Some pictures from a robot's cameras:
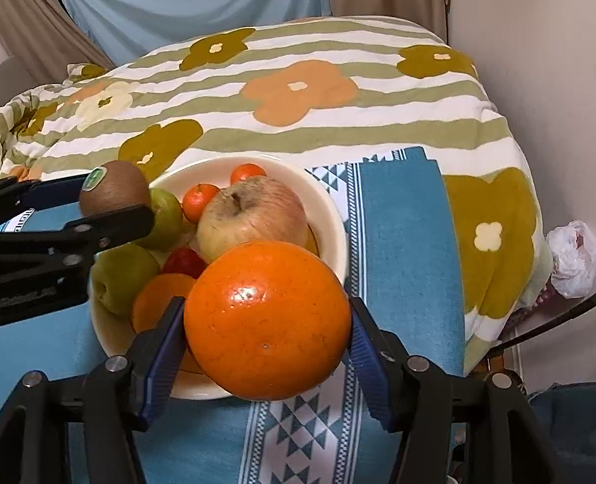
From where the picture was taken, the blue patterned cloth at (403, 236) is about 22.1 centimeters away.
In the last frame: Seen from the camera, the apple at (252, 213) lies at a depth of 17.1 centimeters.
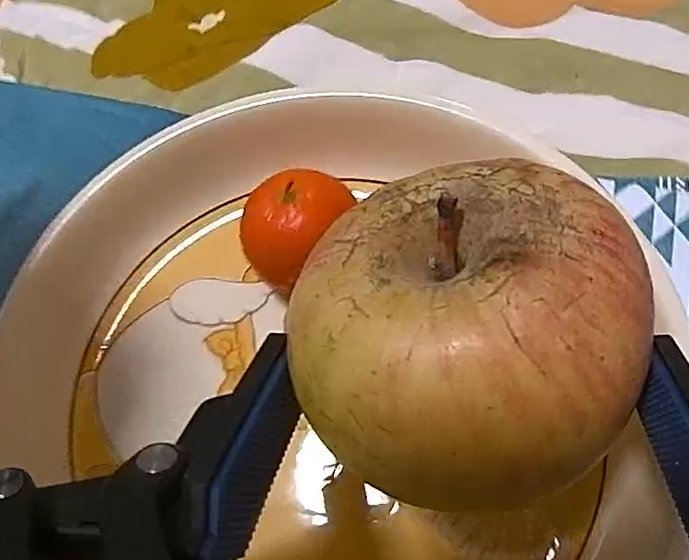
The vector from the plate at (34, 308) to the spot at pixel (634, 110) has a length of 45.6 centimeters.
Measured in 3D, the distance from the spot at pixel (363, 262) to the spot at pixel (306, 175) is 7.1 centimeters.
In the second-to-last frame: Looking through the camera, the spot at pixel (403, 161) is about 26.1 centimeters away.
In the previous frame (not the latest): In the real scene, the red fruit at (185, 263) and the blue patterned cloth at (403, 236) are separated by 15.8 centimeters, point to point.
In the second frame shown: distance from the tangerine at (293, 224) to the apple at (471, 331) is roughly 8.6 centimeters
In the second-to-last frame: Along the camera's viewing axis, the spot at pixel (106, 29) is 105.9 centimeters out.
